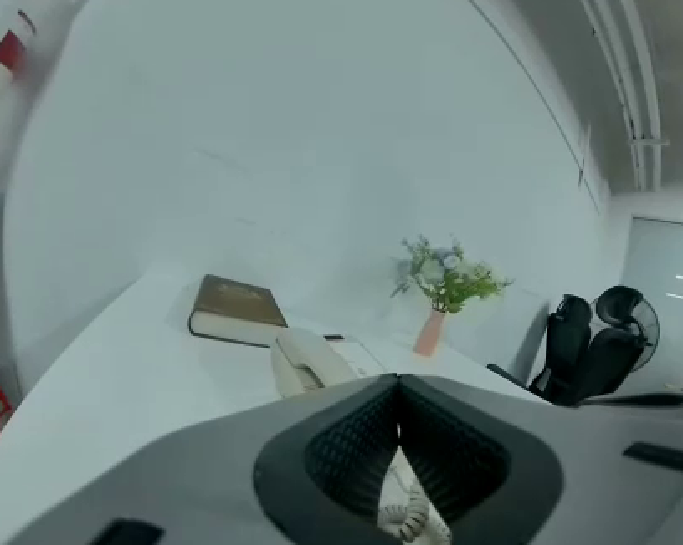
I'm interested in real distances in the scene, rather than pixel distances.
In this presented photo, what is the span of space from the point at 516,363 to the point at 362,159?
1.563 metres

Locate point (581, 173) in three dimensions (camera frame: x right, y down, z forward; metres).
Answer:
(1.829, -0.755, 1.317)

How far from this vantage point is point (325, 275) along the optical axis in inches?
27.36

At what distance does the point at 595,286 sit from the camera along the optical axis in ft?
6.203

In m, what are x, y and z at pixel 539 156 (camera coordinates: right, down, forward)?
(1.062, -0.631, 1.021)

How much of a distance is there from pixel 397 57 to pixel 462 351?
1193 mm

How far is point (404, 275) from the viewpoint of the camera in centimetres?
60.7

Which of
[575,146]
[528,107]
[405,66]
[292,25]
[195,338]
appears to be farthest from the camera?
[575,146]

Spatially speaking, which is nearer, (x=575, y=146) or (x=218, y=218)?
(x=218, y=218)

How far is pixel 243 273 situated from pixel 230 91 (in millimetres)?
428

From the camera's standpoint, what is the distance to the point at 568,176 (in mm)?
1213

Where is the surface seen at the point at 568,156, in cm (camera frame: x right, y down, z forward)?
(151.7, -78.4, 117.9)

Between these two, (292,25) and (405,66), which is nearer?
(292,25)

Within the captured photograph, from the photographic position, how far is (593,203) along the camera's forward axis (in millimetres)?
1519

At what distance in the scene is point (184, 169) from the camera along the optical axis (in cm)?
50.5

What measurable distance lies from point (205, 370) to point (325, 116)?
0.609 metres

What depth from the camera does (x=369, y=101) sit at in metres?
0.620

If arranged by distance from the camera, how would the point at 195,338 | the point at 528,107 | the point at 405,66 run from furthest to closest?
the point at 528,107
the point at 405,66
the point at 195,338

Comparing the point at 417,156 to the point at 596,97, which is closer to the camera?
the point at 417,156

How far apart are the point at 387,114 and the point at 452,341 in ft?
2.984

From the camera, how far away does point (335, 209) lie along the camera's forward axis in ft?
2.175

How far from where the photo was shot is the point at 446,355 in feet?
2.369

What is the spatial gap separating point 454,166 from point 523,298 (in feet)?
3.019
